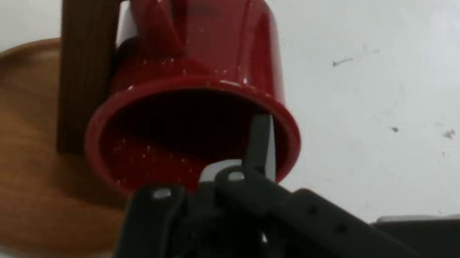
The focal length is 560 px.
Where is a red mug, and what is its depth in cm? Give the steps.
Position in the image: (199, 71)
Edges: (115, 64), (287, 110)
Apparent size = √((287 - 115)² + (110 - 64)²) = 178 px
True size ≈ 8.5 cm
Depth = focal length × true size / apparent size = 560 × 8.5 / 178 = 26.7 cm
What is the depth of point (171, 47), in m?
0.25
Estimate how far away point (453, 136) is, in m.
0.45
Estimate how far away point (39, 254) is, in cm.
29.6
